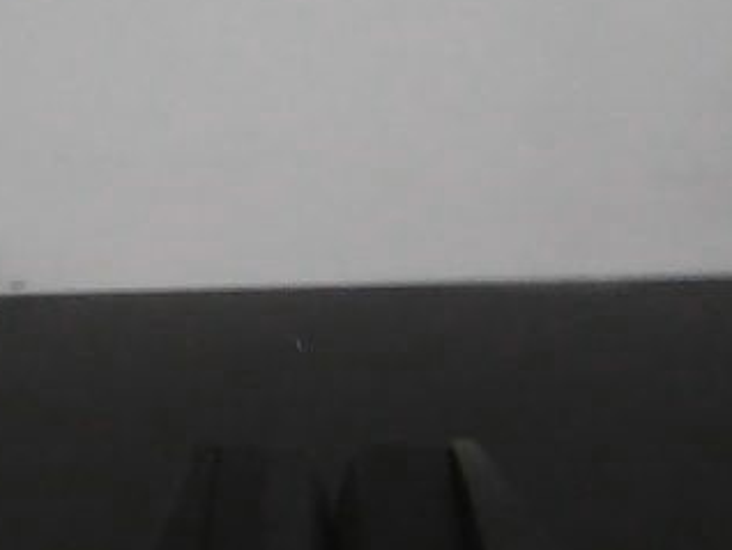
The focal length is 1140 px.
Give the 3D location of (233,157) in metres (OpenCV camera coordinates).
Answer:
(-0.102, -0.090, 0.871)

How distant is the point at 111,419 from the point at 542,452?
10.05 inches

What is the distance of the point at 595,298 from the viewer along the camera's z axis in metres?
0.89

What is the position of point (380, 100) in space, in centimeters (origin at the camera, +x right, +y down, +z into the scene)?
(1.1, -13.4, 86.5)

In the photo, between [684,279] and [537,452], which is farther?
[684,279]

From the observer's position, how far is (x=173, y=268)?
2.954 ft

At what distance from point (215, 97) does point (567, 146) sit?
0.28 meters

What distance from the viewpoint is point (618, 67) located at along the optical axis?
0.87m

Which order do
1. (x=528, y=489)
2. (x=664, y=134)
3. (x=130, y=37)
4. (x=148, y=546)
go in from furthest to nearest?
(x=664, y=134), (x=130, y=37), (x=528, y=489), (x=148, y=546)

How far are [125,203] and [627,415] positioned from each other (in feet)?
1.34

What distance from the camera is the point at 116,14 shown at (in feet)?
2.71

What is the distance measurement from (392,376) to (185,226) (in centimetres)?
23.5

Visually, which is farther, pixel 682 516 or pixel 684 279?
pixel 684 279

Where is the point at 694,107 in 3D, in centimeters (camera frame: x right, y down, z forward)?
(25.3, -13.1, 88.9)

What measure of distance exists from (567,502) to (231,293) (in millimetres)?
376

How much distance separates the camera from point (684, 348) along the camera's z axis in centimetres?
80.0

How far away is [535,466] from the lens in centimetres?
64.1

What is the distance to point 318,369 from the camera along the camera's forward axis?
760 mm

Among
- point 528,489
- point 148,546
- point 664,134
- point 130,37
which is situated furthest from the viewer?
point 664,134

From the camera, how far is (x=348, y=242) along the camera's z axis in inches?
35.60

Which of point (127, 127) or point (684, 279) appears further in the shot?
point (684, 279)

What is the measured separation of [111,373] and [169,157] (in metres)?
0.20

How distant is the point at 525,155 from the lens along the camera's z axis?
2.924 feet
